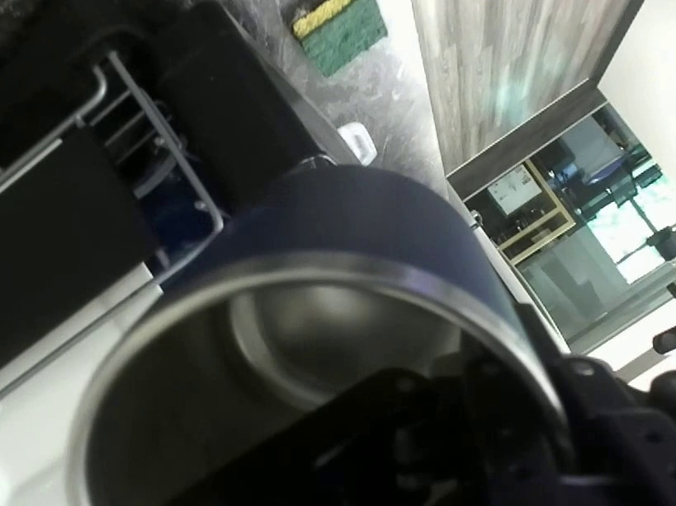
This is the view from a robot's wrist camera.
Operator: Depth reading at the rack at pixel (26, 250) (centimetres)? Digits only.
Robot: 34.4
Operator: Find the distance between point (572, 104) and the camera. Report lengths in centimetres. Digits only.
Robot: 522.9
Operator: Where along the depth axis is point (197, 14), counting from the camera (centimetres)? Digits only.
Robot: 34.7
Operator: How much depth separates point (341, 376) from point (134, 297) (centimetres)? Digits only.
Robot: 12.2
Operator: Check which of point (262, 386) and point (648, 297) is farther from the camera.
Robot: point (648, 297)
